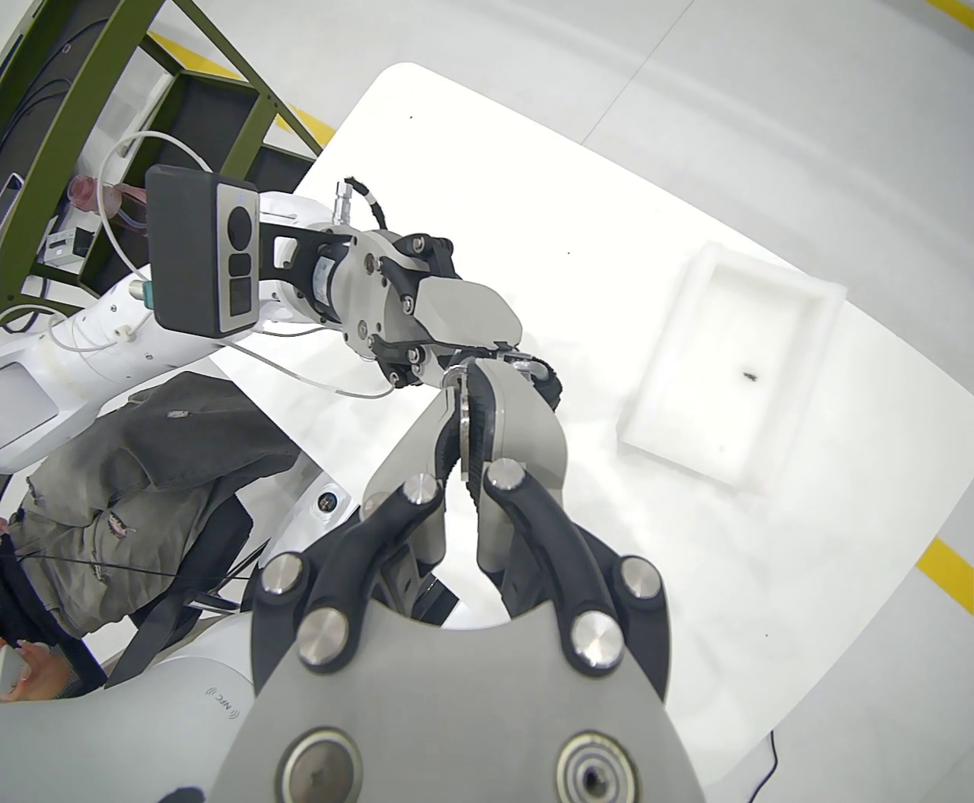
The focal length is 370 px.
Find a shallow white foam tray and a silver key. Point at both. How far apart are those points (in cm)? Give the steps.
Shallow white foam tray: pixel (732, 380), depth: about 41.9 cm
Silver key: pixel (463, 426), depth: about 11.1 cm
Difference in the image plane: about 32.0 cm
Depth difference = 41.9 - 11.1 = 30.8 cm
Straight-line distance = sqrt(difference in the image plane^2 + depth difference^2) = sqrt(32.0^2 + 30.8^2) = 44.4 cm
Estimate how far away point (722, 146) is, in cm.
102.2
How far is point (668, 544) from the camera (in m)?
0.433
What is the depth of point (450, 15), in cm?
126.0
